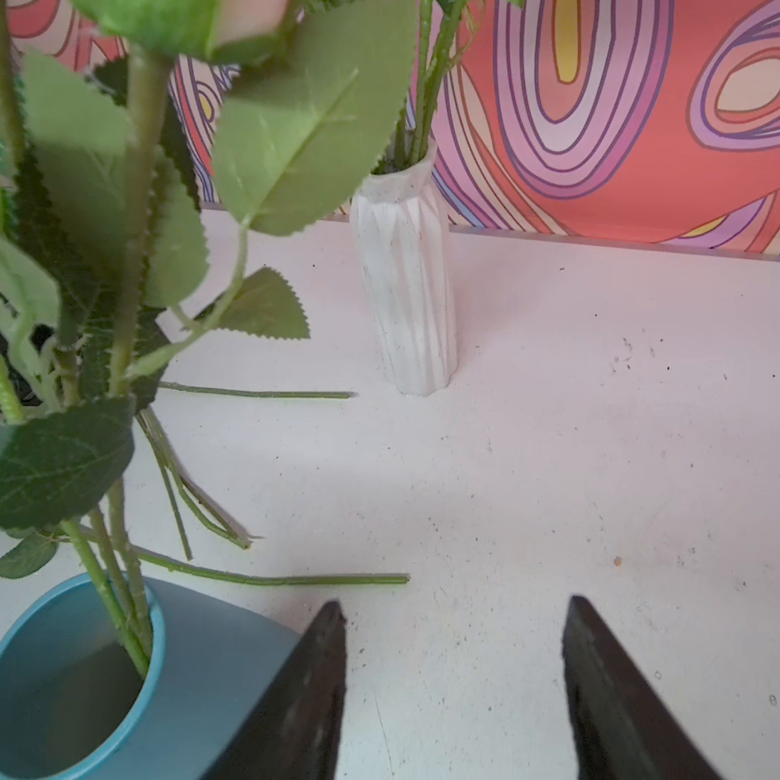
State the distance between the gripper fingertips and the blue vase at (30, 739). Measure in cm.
22.0 centimeters in a straight line.
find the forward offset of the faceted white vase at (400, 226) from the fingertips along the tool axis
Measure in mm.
The faceted white vase at (400, 226): 306 millimeters.
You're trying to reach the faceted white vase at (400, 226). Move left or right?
Left for the faceted white vase at (400, 226).
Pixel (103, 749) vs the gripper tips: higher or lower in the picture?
In the picture, pixel (103, 749) appears lower than the gripper tips.
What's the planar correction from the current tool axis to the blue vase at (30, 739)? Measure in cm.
Go 17.2 centimeters left and 13.0 centimeters down.
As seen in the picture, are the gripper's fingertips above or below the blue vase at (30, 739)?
In the picture, the gripper's fingertips are above the blue vase at (30, 739).
